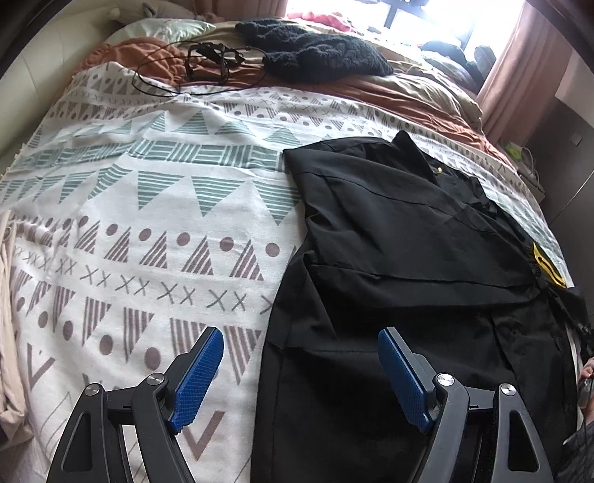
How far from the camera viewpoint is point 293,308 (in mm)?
183

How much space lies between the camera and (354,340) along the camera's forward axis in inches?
7.03

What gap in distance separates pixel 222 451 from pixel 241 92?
0.632 metres

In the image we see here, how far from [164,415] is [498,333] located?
335mm

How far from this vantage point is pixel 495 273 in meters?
0.269

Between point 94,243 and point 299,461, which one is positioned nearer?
point 299,461

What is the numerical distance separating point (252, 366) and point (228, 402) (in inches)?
1.34

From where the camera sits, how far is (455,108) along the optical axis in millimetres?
754

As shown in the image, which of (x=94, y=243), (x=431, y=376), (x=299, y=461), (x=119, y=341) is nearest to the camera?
(x=431, y=376)

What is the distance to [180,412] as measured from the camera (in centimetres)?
5.8

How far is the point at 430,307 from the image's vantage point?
0.204 metres

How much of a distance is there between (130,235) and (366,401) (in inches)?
10.54

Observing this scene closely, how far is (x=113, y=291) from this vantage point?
0.168m

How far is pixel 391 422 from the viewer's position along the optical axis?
0.133 metres

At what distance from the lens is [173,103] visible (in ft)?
1.252

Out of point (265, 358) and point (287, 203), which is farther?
point (287, 203)

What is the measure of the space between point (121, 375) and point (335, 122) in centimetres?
53.9

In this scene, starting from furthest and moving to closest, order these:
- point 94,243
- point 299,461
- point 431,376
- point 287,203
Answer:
point 287,203 > point 94,243 > point 299,461 > point 431,376

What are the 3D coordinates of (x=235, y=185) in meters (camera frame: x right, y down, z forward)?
(-0.075, -0.070, 0.289)

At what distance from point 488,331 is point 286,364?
0.807ft

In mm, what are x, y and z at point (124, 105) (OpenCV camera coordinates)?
(-409, -340, 402)

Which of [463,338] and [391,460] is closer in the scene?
[391,460]

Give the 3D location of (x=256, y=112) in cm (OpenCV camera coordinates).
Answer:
(-8.1, -26.1, 43.6)
